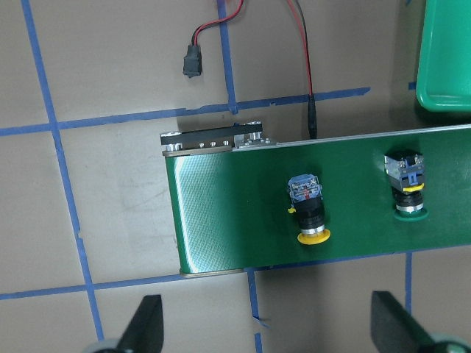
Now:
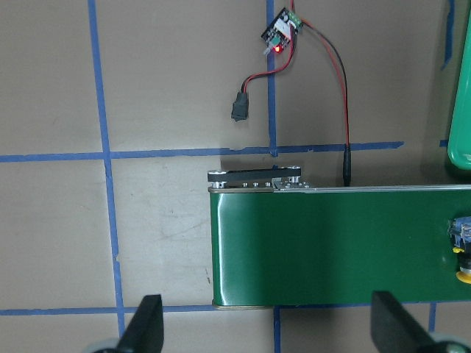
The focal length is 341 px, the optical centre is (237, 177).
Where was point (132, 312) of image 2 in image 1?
[102, 290]
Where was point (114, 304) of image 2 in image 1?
[82, 282]
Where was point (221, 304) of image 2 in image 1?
[190, 272]
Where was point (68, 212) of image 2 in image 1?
[21, 190]
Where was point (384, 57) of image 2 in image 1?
out of view
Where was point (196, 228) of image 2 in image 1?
[160, 196]
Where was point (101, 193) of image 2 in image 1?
[54, 168]
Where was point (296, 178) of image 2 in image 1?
[257, 134]
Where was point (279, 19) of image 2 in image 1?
out of view
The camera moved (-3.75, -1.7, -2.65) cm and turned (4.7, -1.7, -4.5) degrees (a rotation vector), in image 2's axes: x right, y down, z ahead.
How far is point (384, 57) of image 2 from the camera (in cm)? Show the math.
Same point in image 1: out of view, so can't triangulate
Depth by eye ≈ 46.9 cm
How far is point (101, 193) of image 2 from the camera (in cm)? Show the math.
Same point in image 1: (54, 168)
Lens distortion: small
With the camera's turn undone = (54, 168) rotated by (-4.7, 1.7, 4.5) degrees = (67, 182)
Disparity in x = 67 - 101 = -34 px
Pixels from centre = 67 - 237 = -170 px
Depth = (focal length * move right - pixels from centre * move ahead) / disparity = (341 * (-3.75) - (-170) * (-2.65)) / (-34) = (-1278.75 - 450.5) / (-34) = -1729.25 / (-34) = 50.9 cm
